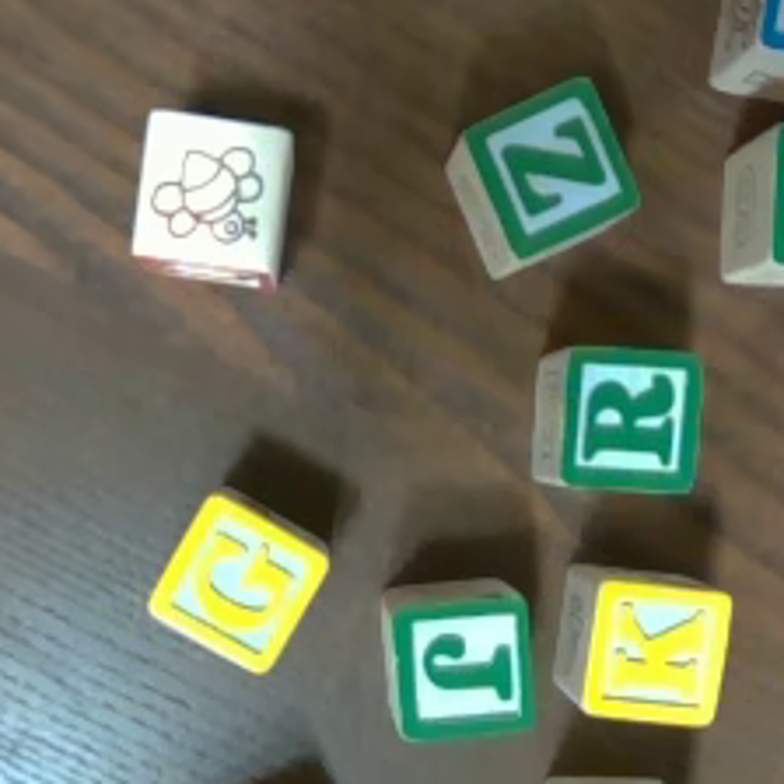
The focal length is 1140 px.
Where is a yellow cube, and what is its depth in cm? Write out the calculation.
Position in the image: (243, 572)
Opposite edges: (203, 646), (275, 518)
Apparent size = sqrt((275 - 203)^2 + (646 - 518)^2) = 147 px
True size ≈ 3.2 cm
Depth = focal length * true size / apparent size = 1140 * 3.2 / 147 = 24.8 cm
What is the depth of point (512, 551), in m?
0.276
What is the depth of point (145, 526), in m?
0.273
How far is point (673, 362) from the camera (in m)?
0.243
